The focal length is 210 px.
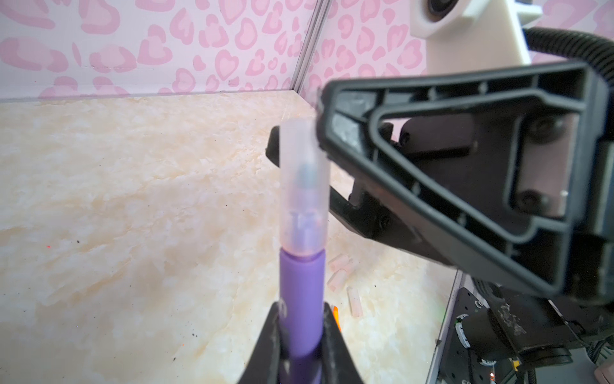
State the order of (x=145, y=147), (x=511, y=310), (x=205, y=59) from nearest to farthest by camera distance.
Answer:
(x=511, y=310) < (x=145, y=147) < (x=205, y=59)

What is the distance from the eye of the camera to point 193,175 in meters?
0.387

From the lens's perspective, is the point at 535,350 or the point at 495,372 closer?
the point at 535,350

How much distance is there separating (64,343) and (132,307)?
0.179 feet

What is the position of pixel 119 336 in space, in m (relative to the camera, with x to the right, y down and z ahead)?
(-0.187, 0.141, 0.224)

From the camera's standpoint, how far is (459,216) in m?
0.062

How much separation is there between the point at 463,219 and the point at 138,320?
0.311 metres

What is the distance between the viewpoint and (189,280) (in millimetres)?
280

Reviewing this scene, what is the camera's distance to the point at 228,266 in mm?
309

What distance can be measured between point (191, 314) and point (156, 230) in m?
0.122

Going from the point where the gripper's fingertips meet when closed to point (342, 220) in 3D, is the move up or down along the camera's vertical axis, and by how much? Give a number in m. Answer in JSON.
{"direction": "up", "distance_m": 0.035}

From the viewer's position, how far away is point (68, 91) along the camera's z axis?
0.411 metres

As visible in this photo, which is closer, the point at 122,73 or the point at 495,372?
the point at 495,372

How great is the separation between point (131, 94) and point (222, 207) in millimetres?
357

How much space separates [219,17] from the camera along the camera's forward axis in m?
0.512

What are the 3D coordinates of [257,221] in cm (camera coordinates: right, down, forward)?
(-7.2, 4.8, 37.5)

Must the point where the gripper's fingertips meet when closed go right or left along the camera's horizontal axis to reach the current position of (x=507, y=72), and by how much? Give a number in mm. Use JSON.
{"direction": "right", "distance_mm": 60}

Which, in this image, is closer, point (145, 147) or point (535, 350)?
point (535, 350)

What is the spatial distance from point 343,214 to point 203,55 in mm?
597

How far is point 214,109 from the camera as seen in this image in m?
0.536

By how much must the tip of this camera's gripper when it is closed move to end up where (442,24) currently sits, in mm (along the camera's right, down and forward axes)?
(73, -129, 13)

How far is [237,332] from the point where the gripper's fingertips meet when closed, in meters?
0.215

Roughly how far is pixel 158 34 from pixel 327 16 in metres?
0.501

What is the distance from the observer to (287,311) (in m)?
0.065

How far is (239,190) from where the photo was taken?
1.327 ft

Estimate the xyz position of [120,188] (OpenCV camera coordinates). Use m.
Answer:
(-0.268, -0.004, 0.322)

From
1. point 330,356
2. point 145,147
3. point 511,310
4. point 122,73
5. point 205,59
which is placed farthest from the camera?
point 205,59
